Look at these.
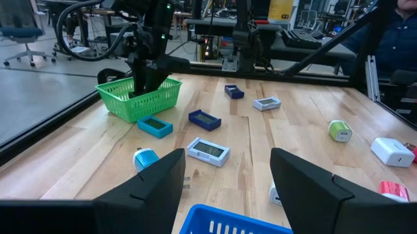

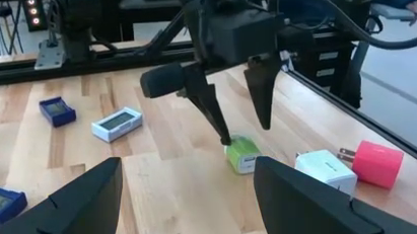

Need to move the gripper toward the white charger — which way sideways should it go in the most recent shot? right
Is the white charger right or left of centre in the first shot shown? right
